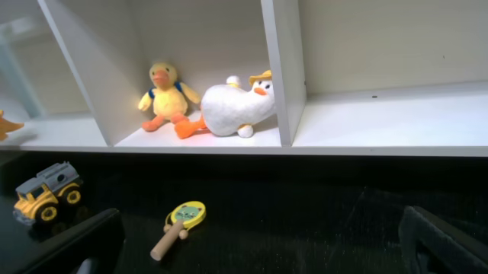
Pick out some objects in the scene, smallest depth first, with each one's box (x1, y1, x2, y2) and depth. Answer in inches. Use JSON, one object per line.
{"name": "white shelf", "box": [293, 82, 488, 150], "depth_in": 12.2}
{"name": "yellow toy rattle drum", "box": [150, 201, 206, 261], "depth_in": 13.7}
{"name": "white plush duck", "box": [175, 71, 275, 139], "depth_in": 13.8}
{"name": "white shelf", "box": [114, 111, 281, 153], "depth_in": 14.0}
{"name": "yellow toy truck", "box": [13, 162, 82, 225], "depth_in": 15.9}
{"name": "yellow plush duck", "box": [138, 63, 201, 132], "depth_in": 18.5}
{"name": "white shelf", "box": [0, 114, 107, 151], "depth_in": 20.7}

